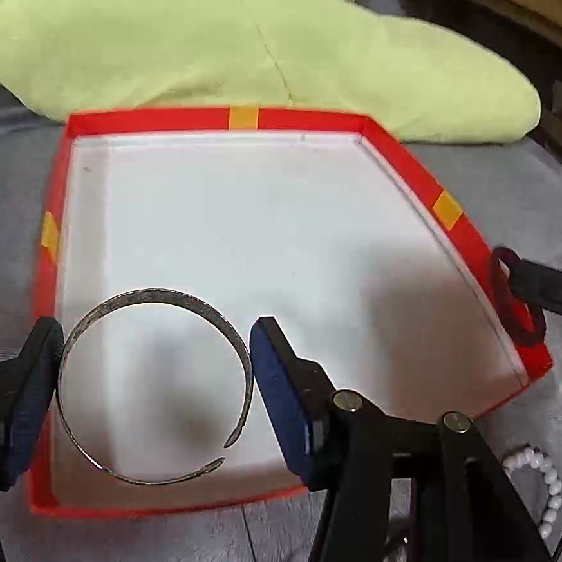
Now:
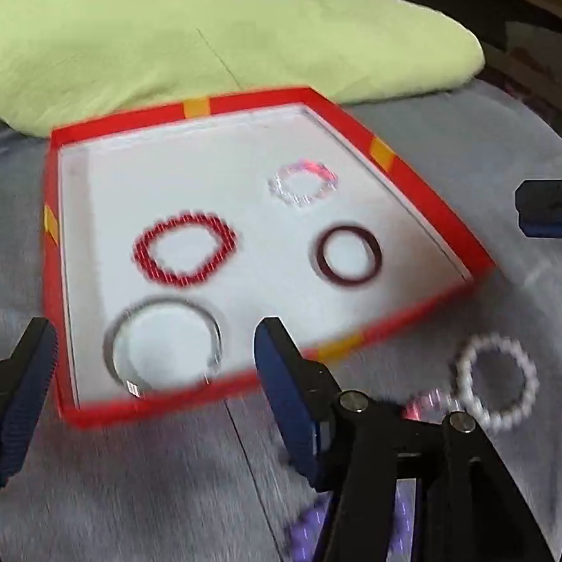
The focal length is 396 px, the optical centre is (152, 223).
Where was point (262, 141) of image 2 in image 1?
[311, 168]
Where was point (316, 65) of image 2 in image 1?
[375, 92]
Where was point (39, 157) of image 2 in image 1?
[50, 144]
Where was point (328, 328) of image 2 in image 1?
hidden
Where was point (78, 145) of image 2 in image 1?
[99, 138]
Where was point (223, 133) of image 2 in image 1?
[268, 152]
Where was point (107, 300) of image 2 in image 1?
[107, 346]
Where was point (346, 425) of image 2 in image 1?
on the gripper
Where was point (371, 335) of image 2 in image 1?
hidden
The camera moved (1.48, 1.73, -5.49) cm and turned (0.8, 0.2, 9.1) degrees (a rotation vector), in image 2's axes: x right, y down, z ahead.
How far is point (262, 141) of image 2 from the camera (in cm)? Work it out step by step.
In image 1: (311, 168)
Lens distortion: too large to triangulate
Depth by eye: about 34.4 cm
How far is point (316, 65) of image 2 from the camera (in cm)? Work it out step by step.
In image 1: (375, 92)
Lens distortion: too large to triangulate
Depth by eye: about 38.1 cm
